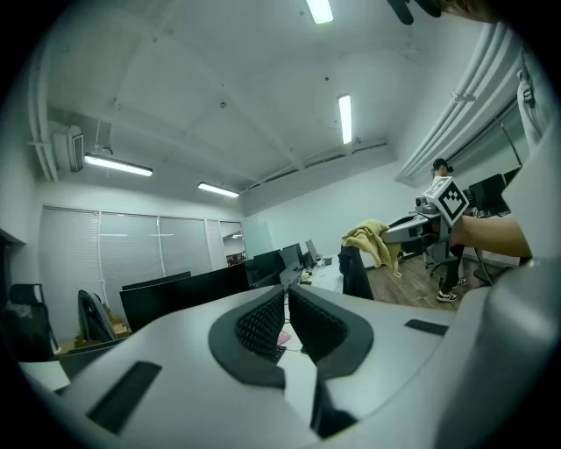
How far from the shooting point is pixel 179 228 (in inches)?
102.18

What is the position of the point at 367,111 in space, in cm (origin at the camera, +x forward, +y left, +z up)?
(205.3, -183.6, 236.4)

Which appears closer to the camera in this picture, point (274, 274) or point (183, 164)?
point (274, 274)

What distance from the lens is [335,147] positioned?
10.882 ft

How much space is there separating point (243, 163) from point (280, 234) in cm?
239.6

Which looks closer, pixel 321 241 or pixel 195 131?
pixel 195 131

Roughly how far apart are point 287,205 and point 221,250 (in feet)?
7.89

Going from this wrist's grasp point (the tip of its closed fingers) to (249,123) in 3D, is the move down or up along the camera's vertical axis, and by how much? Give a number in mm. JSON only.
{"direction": "up", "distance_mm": 2007}

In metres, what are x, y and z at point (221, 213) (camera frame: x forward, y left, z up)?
(3.894, 1.889, 0.253)

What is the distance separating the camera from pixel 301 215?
3942 mm

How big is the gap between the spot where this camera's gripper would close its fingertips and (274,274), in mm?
1205

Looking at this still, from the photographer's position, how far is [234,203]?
4.55 meters

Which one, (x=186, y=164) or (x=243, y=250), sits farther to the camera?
(x=243, y=250)

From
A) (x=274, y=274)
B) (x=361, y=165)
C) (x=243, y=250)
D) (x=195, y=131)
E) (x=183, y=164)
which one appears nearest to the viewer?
(x=274, y=274)

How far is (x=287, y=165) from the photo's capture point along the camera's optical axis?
404.6 centimetres

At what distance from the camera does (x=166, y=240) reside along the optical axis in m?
2.24

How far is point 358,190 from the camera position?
10.878 feet

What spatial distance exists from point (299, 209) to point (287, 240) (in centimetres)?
103.2

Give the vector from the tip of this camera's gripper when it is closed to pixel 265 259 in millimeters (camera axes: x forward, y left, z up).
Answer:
(1539, 226, -427)

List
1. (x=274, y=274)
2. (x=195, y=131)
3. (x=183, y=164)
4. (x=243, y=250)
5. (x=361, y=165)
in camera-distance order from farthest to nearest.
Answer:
(x=243, y=250)
(x=361, y=165)
(x=183, y=164)
(x=195, y=131)
(x=274, y=274)

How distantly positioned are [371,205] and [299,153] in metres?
2.41

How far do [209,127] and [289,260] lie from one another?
2829 mm

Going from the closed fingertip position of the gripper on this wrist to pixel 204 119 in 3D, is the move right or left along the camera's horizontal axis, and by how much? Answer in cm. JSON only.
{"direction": "left", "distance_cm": 141.6}

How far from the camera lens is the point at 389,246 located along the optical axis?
9.36 inches

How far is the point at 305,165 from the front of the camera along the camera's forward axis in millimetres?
3985

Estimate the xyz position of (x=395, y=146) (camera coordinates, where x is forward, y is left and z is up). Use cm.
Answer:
(251.1, -293.1, 195.7)

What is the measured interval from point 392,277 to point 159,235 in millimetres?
4961
